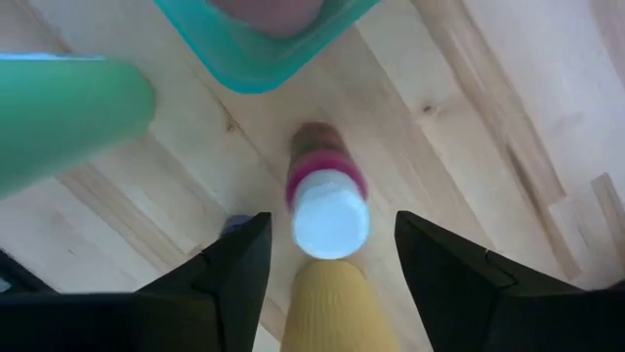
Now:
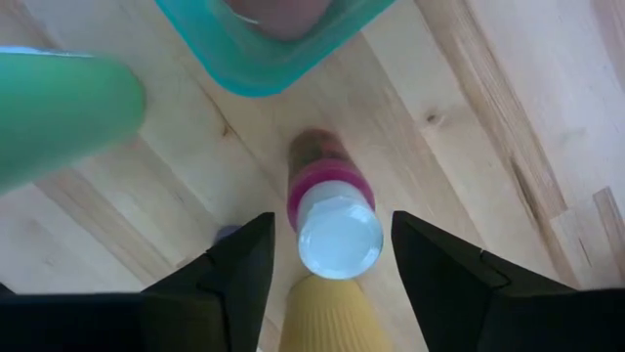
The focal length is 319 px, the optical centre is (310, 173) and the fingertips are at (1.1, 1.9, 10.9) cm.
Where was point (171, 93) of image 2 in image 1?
[178, 91]
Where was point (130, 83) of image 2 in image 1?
[139, 84]
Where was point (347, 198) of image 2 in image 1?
[337, 184]
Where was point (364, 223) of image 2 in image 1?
[354, 208]
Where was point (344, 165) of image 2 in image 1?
[337, 156]
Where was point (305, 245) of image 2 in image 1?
[299, 228]
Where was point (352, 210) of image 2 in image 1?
[342, 196]
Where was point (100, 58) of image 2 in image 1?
[109, 60]
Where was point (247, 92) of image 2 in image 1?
[244, 89]
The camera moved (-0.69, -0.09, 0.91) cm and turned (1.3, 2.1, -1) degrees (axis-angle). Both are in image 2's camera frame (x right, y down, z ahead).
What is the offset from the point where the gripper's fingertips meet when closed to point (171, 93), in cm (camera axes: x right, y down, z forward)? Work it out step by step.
In image 1: (178, 91)
Lens distortion: small
Without the rotation = (178, 91) rotated by (-1.3, -2.1, 1) degrees = (166, 95)
Parallax in x = 166 - 171 = -5 px, too small to triangulate
Depth by eye ≈ 17.4 cm
Right of the camera = (x - centre x) * depth / focal length = (171 - 310) * 17.4 / 319 = -7.6 cm
Down from the camera = (y - centre y) * depth / focal length = (93 - 173) * 17.4 / 319 = -4.4 cm
Offset = (right, down, depth) - fingertips = (-7.6, -4.4, 17.4) - (1.1, 1.9, 10.9) = (-8.7, -6.3, 6.5) cm
If I closed now, would that point be between the fingertips? no
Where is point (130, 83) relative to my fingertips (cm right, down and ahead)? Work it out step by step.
In image 1: (139, 84)
Lens distortion: small
Without the rotation = (139, 84) rotated by (-1.3, -2.1, 1) degrees = (126, 87)
Parallax in x = 126 - 130 = -4 px, too small to triangulate
Depth by eye ≈ 16.4 cm
Right of the camera ≈ -9.4 cm
Down from the camera ≈ -4.7 cm
Offset = (right, down, depth) - fingertips = (-9.4, -4.7, 16.4) - (1.1, 1.9, 10.9) = (-10.5, -6.6, 5.5) cm
If I closed now, would that point be between the fingertips? no
